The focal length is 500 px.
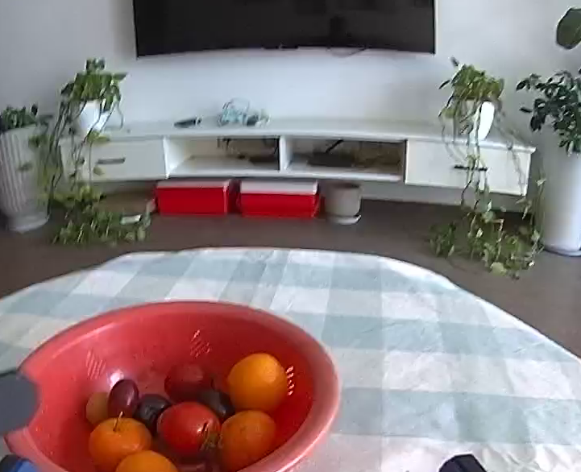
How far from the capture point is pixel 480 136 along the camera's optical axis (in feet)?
6.047

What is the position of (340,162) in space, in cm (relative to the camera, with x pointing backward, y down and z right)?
(-212.8, -32.2, 21.8)

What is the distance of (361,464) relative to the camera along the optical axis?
275 millimetres

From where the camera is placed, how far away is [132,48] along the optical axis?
85.54 inches

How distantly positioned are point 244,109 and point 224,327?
1992mm

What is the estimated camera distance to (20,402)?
0.124 meters

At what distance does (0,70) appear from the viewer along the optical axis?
220.4cm

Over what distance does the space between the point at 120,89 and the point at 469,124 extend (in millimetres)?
1585

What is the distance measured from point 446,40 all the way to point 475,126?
1.623 ft

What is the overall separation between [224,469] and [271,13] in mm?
2121

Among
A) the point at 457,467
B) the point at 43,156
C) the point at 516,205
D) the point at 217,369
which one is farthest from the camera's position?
the point at 43,156

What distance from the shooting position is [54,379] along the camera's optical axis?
0.282m

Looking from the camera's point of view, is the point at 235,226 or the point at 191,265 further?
the point at 235,226

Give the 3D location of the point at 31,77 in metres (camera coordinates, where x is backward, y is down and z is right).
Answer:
(-2.214, -0.872, -1.291)

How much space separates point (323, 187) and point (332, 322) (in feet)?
5.821

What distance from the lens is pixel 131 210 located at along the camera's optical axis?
7.274 ft

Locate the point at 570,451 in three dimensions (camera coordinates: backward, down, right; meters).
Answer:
(-0.275, 0.136, 0.197)

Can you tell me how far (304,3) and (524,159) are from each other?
44.38 inches

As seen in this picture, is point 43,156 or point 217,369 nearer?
point 217,369

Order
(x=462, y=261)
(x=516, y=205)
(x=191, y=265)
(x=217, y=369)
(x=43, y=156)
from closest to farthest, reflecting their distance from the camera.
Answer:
1. (x=217, y=369)
2. (x=191, y=265)
3. (x=462, y=261)
4. (x=516, y=205)
5. (x=43, y=156)

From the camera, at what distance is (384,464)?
0.274 m

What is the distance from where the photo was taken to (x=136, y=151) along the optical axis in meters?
2.046
